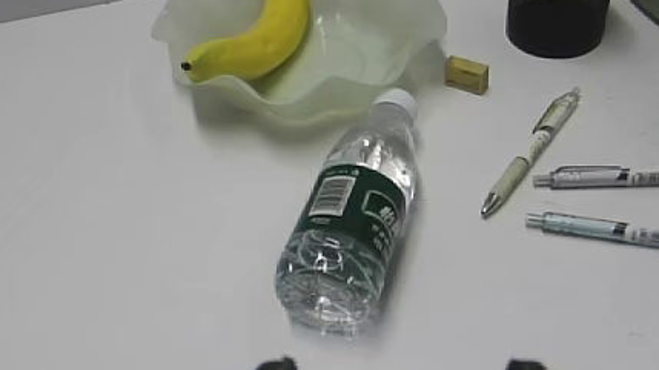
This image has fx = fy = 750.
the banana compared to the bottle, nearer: bottle
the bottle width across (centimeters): 5.8
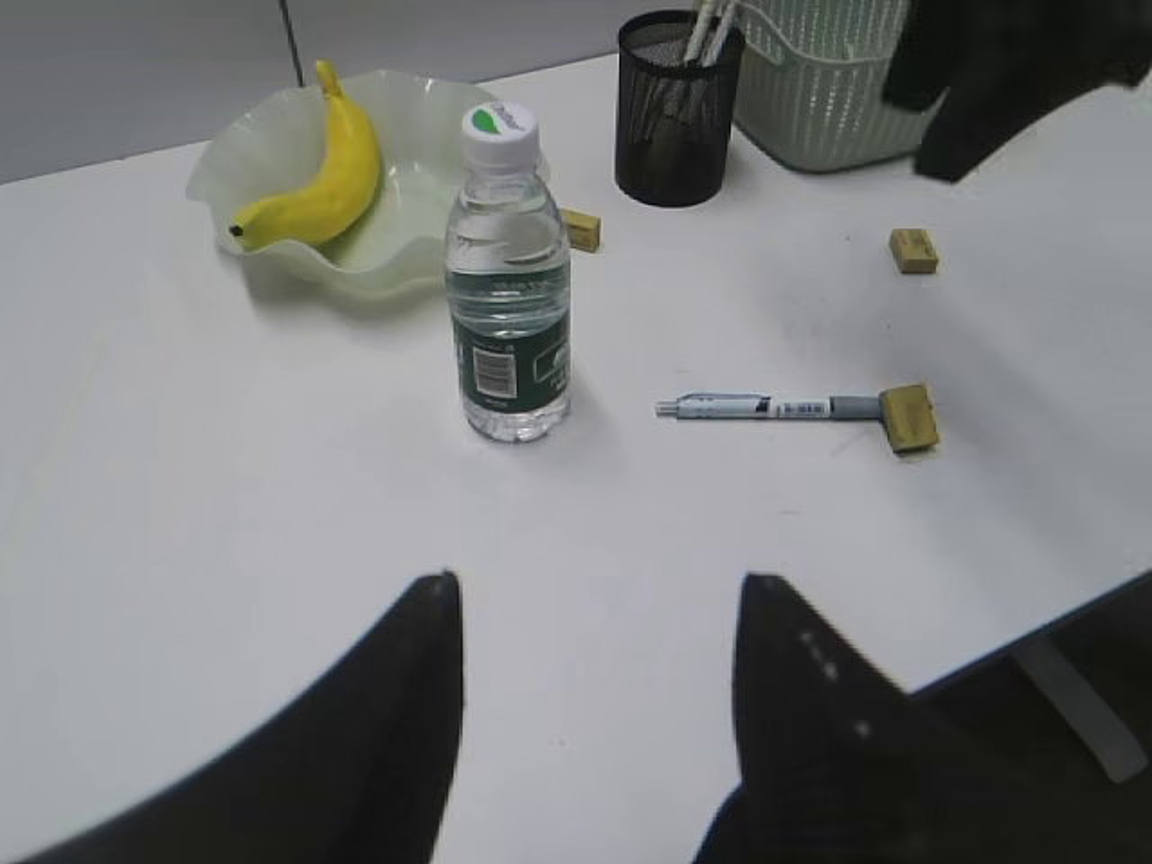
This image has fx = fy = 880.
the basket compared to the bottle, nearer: bottle
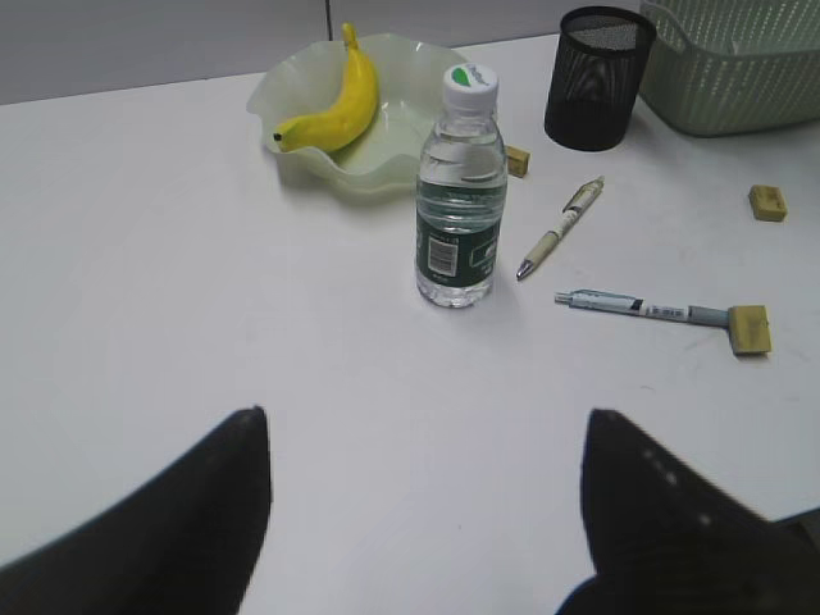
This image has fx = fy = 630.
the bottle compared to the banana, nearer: bottle
